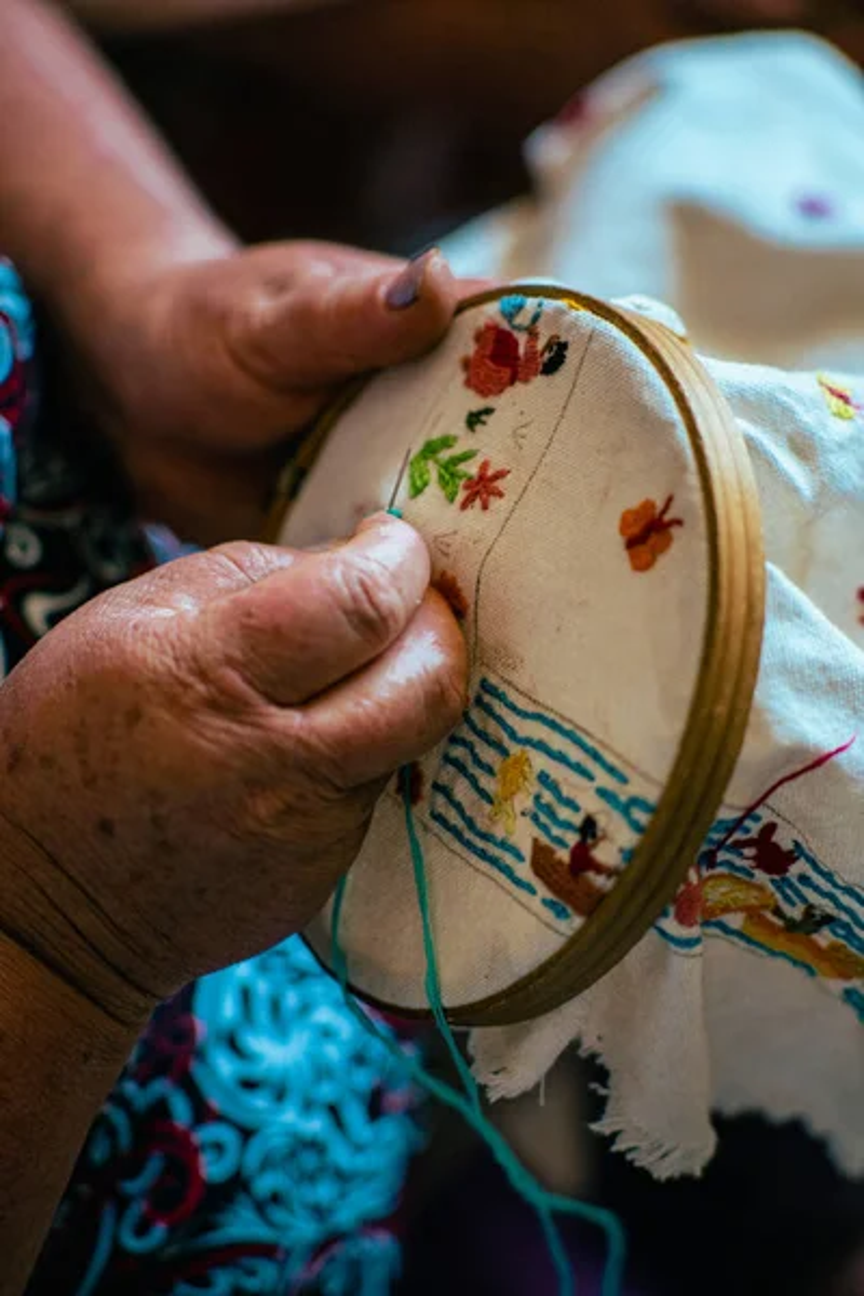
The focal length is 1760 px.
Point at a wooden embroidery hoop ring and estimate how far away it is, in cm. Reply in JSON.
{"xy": [707, 698], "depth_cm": 40.6}
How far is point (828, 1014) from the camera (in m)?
0.50
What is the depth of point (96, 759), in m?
0.44
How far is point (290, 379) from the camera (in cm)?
56.5
